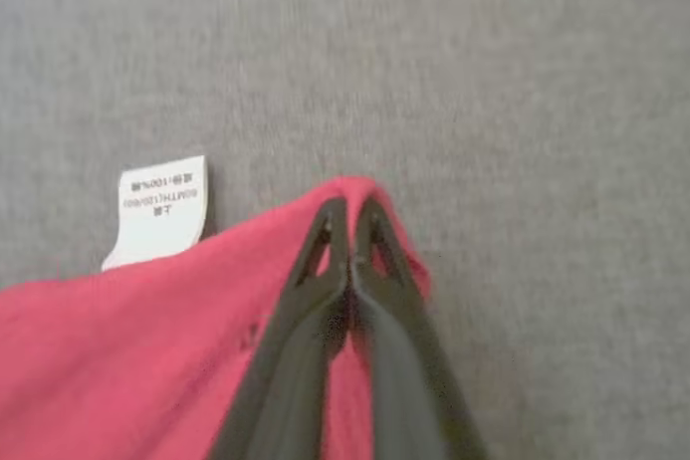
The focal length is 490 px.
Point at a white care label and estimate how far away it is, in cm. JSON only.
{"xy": [159, 189], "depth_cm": 13.7}
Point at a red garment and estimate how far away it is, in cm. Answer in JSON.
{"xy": [53, 383], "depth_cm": 13.0}
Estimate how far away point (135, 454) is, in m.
0.12
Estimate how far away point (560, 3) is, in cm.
14.3
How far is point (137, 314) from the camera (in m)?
0.13
